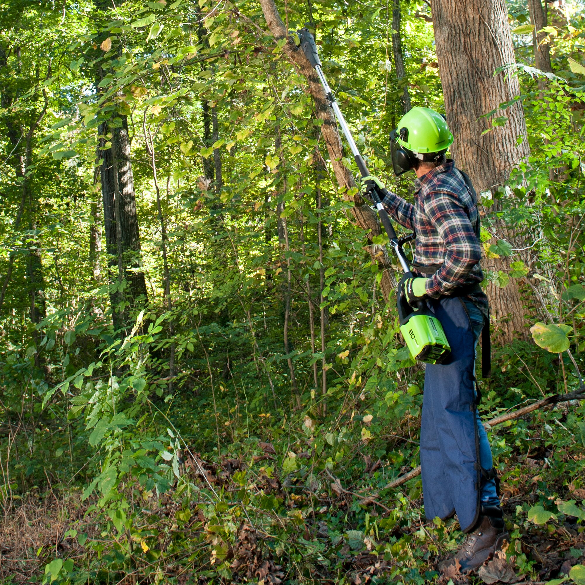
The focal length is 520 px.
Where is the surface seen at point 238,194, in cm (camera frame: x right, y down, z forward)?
(-69, -125, 663)

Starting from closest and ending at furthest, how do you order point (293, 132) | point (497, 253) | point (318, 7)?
point (497, 253)
point (293, 132)
point (318, 7)

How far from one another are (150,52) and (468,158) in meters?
7.74

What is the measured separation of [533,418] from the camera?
4184 mm

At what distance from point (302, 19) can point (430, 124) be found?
3.40 metres

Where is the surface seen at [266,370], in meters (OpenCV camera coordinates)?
(-0.31, 0.93, 6.14)

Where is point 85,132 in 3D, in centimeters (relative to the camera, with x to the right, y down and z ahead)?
(-171, -132, 430)

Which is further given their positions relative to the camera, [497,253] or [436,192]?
[497,253]

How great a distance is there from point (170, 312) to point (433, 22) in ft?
14.0

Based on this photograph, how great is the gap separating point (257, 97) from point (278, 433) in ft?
10.4

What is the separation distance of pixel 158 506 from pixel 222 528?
75 cm

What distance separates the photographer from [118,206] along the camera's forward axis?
934cm

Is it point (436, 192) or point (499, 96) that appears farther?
point (499, 96)

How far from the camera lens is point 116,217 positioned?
952 centimetres

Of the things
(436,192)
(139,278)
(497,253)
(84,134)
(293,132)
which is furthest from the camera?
(139,278)

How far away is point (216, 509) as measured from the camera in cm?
326

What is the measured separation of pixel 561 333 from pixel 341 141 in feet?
8.22

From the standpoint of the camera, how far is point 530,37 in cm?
1736

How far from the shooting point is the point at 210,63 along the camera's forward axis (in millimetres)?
5289

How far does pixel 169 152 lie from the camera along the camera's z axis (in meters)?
10.0

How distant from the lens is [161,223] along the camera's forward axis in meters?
8.13

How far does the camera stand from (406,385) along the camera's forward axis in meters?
4.27

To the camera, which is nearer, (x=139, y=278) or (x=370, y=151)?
(x=370, y=151)
